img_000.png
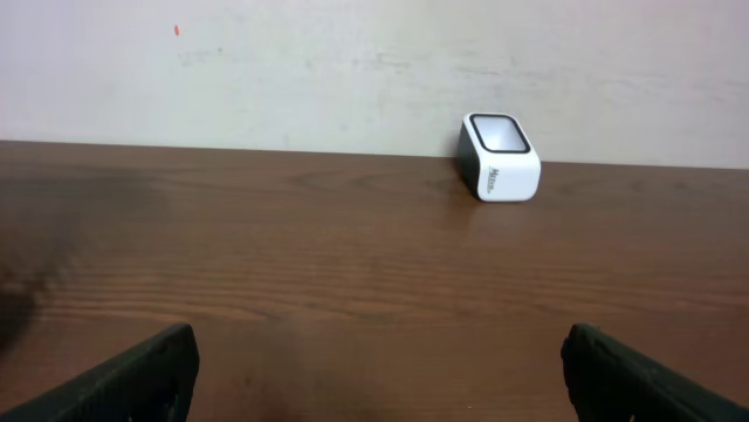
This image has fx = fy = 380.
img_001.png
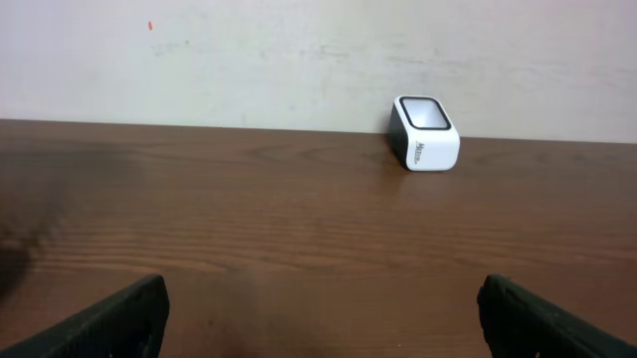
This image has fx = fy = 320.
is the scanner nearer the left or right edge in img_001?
right
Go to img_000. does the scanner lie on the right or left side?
right
